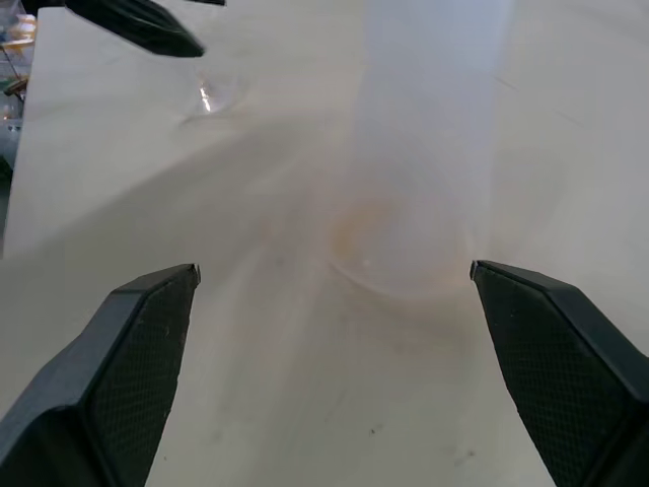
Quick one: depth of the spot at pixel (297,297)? approximately 19.7 centimeters
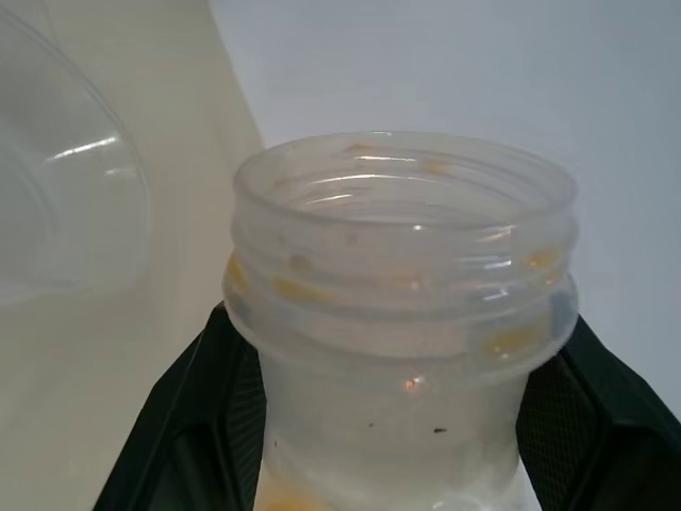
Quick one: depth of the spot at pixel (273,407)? approximately 7.5 centimeters
